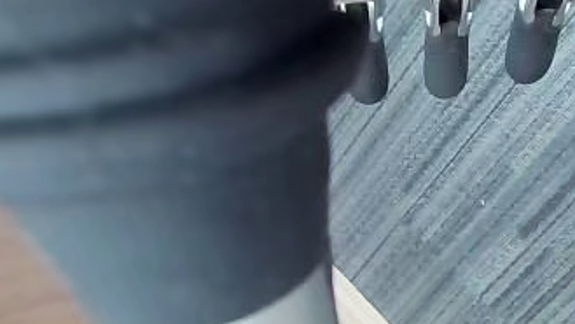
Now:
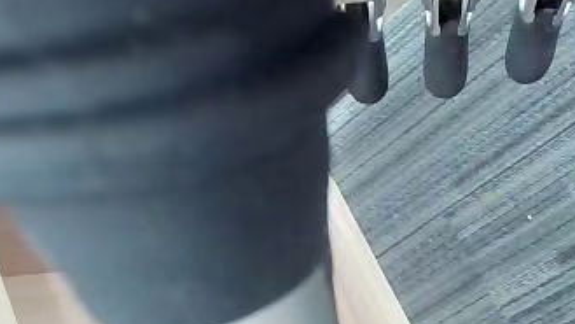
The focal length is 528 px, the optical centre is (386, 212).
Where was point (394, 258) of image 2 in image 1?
[368, 276]
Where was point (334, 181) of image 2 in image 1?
hidden
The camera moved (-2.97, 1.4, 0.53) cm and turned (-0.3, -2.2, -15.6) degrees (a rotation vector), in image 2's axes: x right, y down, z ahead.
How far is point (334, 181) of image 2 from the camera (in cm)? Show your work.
In image 1: hidden, so can't triangulate
Depth by eye ≈ 73.1 cm
